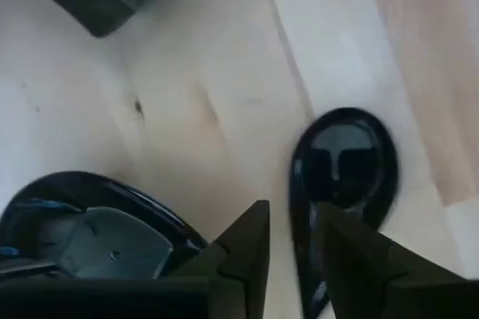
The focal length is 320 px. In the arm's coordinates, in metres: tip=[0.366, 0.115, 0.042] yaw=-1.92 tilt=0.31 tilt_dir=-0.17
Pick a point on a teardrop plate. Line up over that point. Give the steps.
Teardrop plate: pixel (343, 172)
Spot straight below the gripper: (289, 192)
Gap right in the image ≈ 0.025 m
Gap up in the image ≈ 0.010 m
Image right, in the arm's axes = (cos(yaw), sin(yaw)) = (cos(-1.92), sin(-1.92)) = (-0.342, -0.940)
Image up, in the arm's axes = (-sin(yaw), cos(yaw)) = (0.940, -0.342)
Move = gap right * image right + gap up * image up = 0.025 * (-0.342, -0.940) + 0.010 * (0.940, -0.342) = (0.001, -0.027) m
New position = tip + move = (0.366, 0.115) + (0.001, -0.027) = (0.367, 0.088) m
Distance to move = sqrt(0.001^2 + (-0.027)^2) = 0.027 m
Lined up before moving (within 0.02 m)? 0.027 >= 0.02, so no
